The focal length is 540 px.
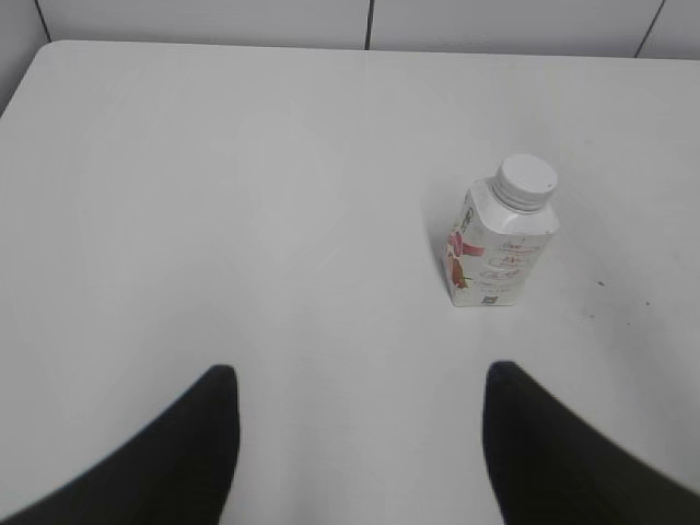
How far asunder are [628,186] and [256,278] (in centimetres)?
36.9

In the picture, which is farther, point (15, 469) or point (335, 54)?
point (335, 54)

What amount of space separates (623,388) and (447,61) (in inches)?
17.35

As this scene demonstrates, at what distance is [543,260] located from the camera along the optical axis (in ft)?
1.50

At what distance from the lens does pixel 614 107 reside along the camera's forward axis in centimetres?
61.9

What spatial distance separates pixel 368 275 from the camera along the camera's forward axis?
1.428 feet

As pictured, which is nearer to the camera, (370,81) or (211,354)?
(211,354)

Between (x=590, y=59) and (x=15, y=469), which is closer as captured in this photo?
(x=15, y=469)

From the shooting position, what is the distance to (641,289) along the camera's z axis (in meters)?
0.44

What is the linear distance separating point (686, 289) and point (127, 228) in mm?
464

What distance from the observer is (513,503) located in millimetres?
102

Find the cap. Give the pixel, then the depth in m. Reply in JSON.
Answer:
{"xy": [524, 181], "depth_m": 0.332}

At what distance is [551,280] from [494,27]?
36.1 centimetres

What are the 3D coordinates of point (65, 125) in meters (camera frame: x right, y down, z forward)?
(-0.282, -0.118, 0.537)

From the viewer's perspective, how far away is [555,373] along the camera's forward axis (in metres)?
0.39

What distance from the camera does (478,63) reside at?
668mm

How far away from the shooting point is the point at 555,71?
666 mm

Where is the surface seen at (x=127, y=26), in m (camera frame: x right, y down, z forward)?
(-0.261, -0.255, 0.636)
